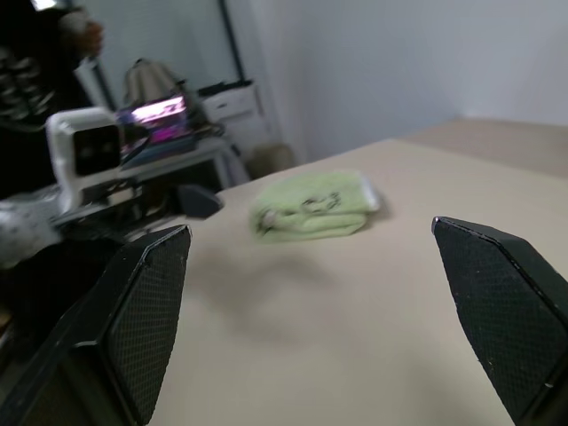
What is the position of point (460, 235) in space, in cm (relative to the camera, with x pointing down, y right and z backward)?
(0.7, 4.5, -8.8)

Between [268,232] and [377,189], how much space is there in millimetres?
193

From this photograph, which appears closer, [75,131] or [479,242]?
[479,242]

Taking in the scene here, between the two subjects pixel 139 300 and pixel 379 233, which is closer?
pixel 139 300

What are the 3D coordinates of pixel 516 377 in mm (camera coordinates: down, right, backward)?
(33, 45, -67)

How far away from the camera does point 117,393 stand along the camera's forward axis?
2.34 inches

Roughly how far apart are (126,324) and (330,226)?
0.39m

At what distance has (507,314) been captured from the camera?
6.9 cm

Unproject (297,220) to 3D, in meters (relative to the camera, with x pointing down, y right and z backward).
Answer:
(0.014, 0.020, -0.445)

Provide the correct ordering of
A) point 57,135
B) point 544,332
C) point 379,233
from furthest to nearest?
1. point 379,233
2. point 57,135
3. point 544,332

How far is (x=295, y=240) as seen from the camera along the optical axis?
454 millimetres

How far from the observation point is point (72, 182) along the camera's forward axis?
258 millimetres

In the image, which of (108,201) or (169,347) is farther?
(108,201)

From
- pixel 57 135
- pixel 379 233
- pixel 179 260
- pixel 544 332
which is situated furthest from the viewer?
pixel 379 233

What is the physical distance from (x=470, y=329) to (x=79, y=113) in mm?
277

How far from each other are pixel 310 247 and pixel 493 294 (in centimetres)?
35.8

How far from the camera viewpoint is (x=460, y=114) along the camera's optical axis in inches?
31.41

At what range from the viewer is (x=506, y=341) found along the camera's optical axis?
7.0 cm

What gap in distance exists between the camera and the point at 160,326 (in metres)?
0.07

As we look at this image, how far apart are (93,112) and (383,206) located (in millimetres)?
369

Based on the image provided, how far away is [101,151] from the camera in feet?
0.84

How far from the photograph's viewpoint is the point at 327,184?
49.2cm

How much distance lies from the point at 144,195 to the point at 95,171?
39mm
